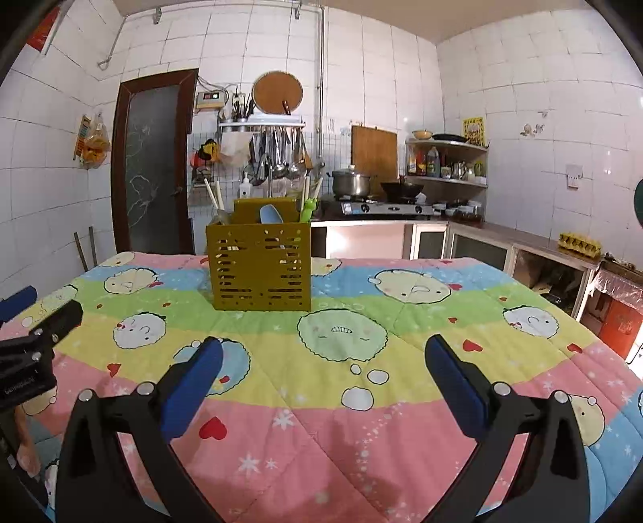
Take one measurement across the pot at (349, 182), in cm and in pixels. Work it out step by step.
Physical span ≈ 23.1 cm
Opposite edges: (332, 181), (369, 181)
Apparent span = 369 - 332 = 37 px
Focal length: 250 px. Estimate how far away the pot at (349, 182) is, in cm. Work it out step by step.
Distance = focal length × physical span / apparent span = 250 × 23.1 / 37 = 156.1 cm
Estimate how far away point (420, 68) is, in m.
1.749
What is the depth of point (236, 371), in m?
0.228
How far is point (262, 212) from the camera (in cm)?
38.1
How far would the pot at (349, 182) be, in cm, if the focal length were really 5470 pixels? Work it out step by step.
Distance = focal length × physical span / apparent span = 5470 × 23.1 / 37 = 3415.1 cm
